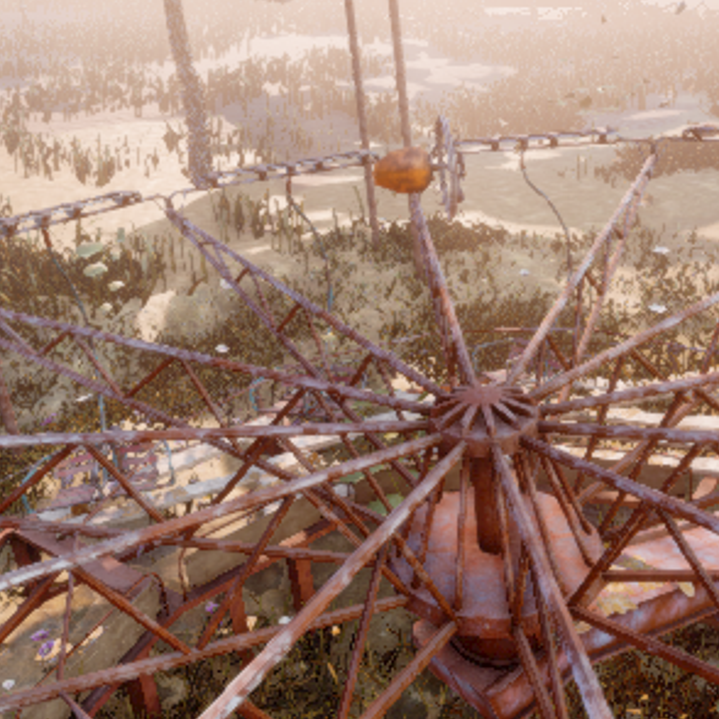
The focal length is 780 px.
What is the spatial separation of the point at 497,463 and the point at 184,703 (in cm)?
463

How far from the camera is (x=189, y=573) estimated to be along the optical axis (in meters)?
7.22

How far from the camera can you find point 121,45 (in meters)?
44.2

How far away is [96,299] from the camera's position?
48.9 feet

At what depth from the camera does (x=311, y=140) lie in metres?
27.7

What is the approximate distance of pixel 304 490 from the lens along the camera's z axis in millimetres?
3582

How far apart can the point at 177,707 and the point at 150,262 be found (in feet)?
40.7

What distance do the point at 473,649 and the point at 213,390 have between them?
32.0ft

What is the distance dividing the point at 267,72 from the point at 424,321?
29516 millimetres

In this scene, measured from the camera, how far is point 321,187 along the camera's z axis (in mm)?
24400

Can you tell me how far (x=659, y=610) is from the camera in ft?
16.7

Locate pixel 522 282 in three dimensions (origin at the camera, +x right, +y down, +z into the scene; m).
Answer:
(2.93, -1.45, 13.85)

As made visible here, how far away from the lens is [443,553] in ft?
14.2

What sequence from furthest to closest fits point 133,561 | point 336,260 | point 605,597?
point 336,260
point 133,561
point 605,597

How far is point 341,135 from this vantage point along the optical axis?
30.1m

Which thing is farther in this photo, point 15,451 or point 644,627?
point 15,451

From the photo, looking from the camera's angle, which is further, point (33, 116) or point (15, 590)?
point (33, 116)

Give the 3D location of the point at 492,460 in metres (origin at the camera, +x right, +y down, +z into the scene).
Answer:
(0.62, 0.44, 3.66)

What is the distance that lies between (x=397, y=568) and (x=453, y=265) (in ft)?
37.8

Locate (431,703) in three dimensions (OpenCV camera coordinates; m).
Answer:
(0.61, 2.77, 6.86)

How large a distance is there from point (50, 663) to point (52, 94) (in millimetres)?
30282

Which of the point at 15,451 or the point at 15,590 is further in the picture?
the point at 15,451

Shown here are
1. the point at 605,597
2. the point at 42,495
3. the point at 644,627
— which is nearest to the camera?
the point at 605,597
